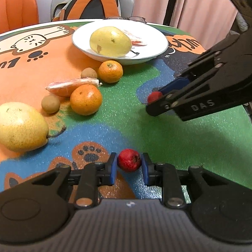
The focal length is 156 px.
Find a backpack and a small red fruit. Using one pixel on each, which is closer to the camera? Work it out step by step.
Backpack: pixel (90, 7), depth ≈ 59.2 cm
Small red fruit: pixel (129, 160), depth ≈ 14.3 cm
Compare the depths: 14.3 < 59.2
Closer: small red fruit
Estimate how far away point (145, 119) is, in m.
0.224
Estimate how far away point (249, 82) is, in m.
0.077
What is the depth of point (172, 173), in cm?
9.2
